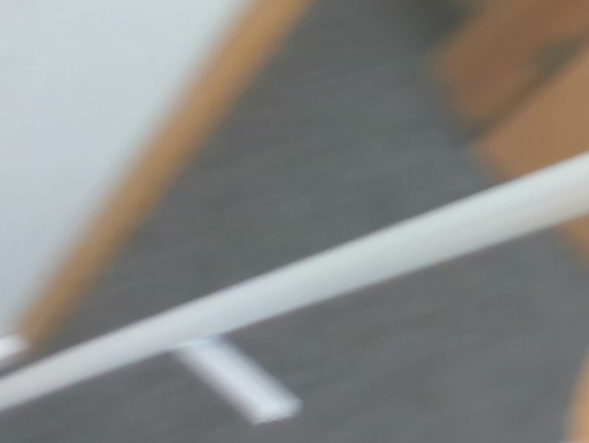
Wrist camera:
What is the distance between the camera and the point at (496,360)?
approx. 6.4 ft

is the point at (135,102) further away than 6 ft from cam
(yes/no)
no

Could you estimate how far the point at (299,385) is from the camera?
approx. 5.7 ft

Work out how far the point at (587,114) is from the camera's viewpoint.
approx. 6.1 ft

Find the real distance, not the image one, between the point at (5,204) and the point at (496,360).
approx. 3.5 ft

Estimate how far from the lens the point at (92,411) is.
approx. 5.1 ft

